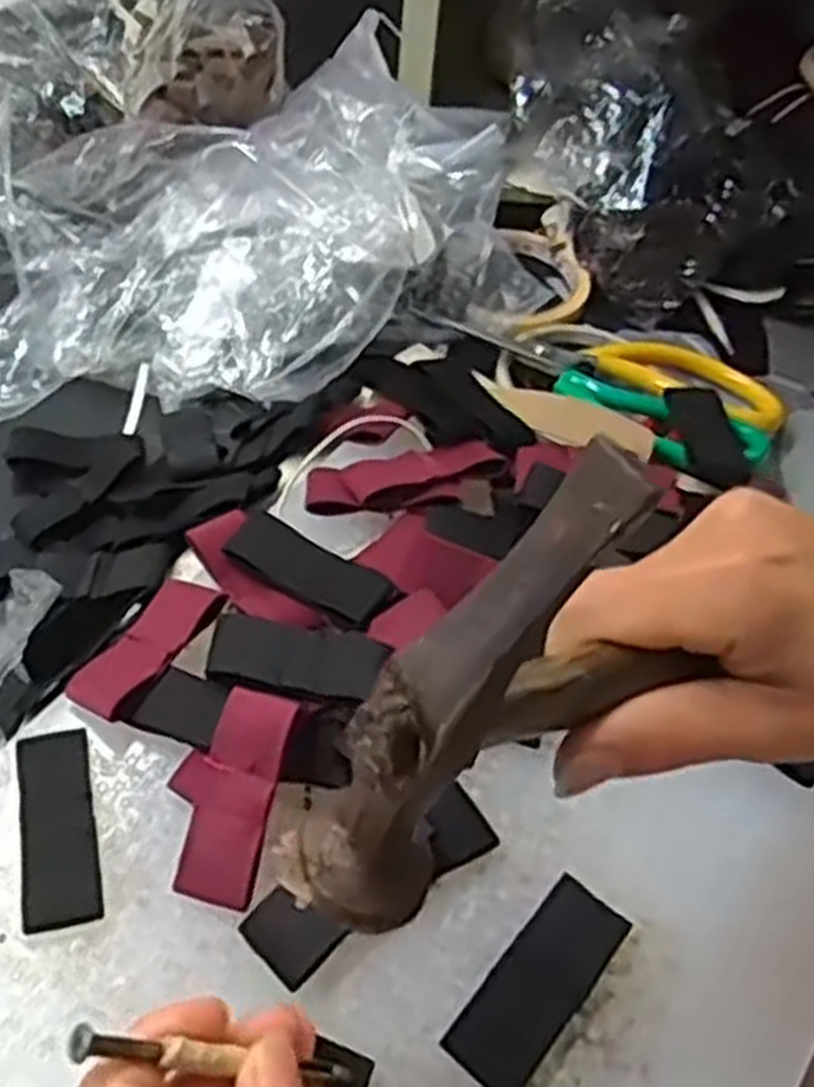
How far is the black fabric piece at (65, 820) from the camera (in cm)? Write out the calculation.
Edge pixels: (47, 733), (64, 929)
Actual span ≈ 6.5 cm
Span in pixels = √((64 − 47)² + (929 − 733)²) = 197 px
Focal length ≈ 1040 px
Distance = focal length × actual span / span in pixels = 1040 × 6.5 / 197 = 34.3 cm
